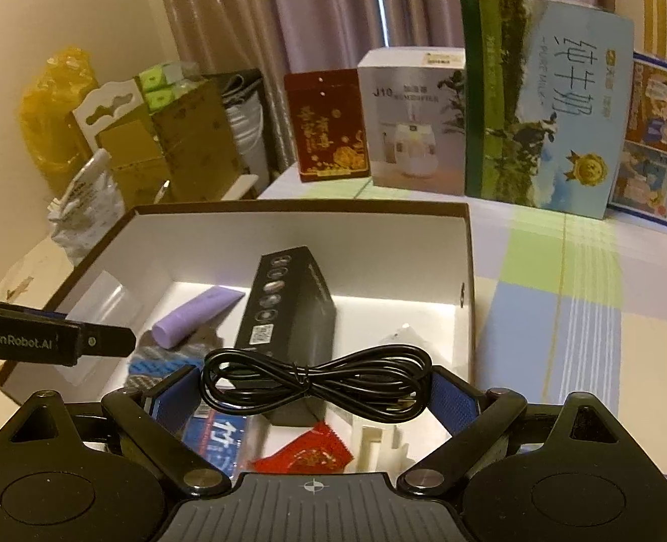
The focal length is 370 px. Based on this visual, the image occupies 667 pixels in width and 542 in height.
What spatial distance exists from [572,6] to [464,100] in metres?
0.181

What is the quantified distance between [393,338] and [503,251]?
0.174m

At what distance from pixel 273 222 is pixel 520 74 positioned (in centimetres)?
31.4

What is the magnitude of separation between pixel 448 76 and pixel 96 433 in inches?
17.59

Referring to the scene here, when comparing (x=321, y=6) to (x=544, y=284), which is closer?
(x=544, y=284)

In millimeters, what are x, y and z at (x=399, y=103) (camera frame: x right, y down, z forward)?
(83, -206, 429)

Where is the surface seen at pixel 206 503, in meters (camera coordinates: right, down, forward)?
(-0.019, 0.037, 0.049)

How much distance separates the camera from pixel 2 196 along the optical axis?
101.2cm

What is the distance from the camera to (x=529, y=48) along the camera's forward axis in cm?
31.2

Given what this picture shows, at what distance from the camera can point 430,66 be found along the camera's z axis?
380 mm

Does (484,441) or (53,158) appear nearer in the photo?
(484,441)

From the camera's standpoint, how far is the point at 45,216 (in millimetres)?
1228

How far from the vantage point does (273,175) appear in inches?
66.64

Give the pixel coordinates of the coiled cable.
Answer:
(319, 378)

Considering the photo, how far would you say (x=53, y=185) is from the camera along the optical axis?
3.916ft

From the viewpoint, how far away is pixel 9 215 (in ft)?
3.479

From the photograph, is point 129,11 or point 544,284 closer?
point 544,284

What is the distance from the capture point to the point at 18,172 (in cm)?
104.8
